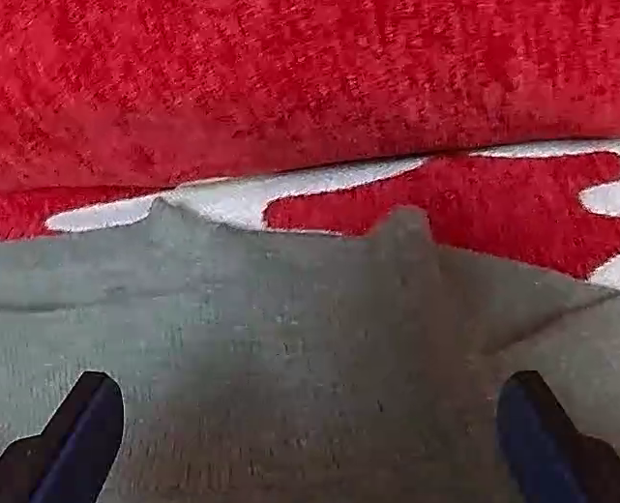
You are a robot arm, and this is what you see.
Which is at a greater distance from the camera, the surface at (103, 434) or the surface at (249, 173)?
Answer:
The surface at (249, 173).
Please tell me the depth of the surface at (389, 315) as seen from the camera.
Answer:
Approximately 18.1 centimetres.
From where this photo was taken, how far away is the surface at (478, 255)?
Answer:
Approximately 19.2 centimetres.
